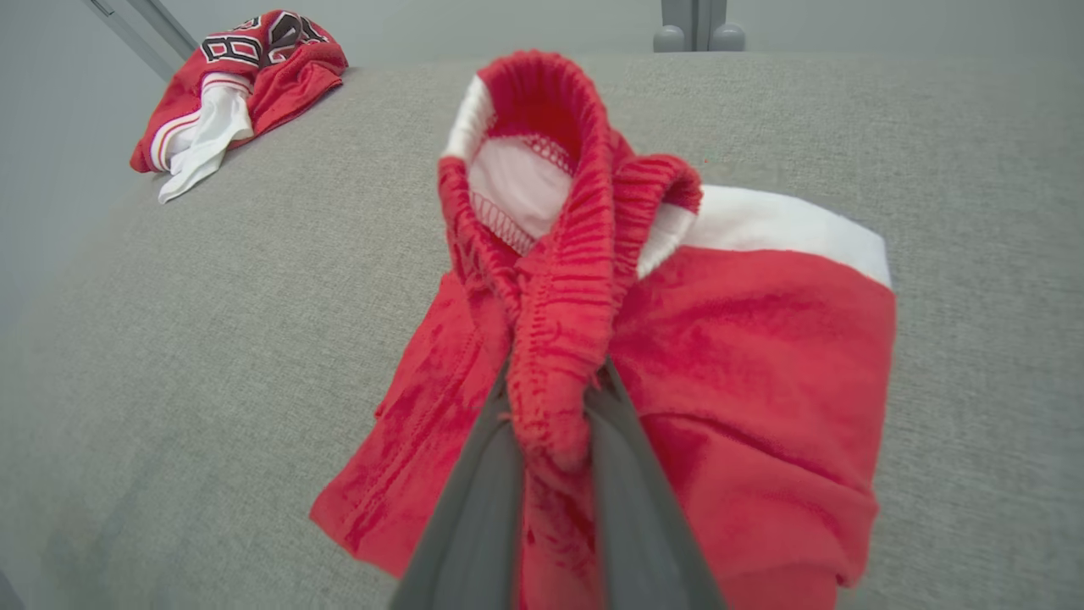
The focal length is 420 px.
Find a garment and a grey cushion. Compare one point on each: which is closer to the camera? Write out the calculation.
Garment: at (261, 69), depth ≈ 38.0 cm
Grey cushion: at (201, 354), depth ≈ 24.6 cm
Depths: 24.6 < 38.0
Closer: grey cushion
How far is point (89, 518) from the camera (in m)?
0.222
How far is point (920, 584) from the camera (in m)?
0.114
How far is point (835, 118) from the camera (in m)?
0.211
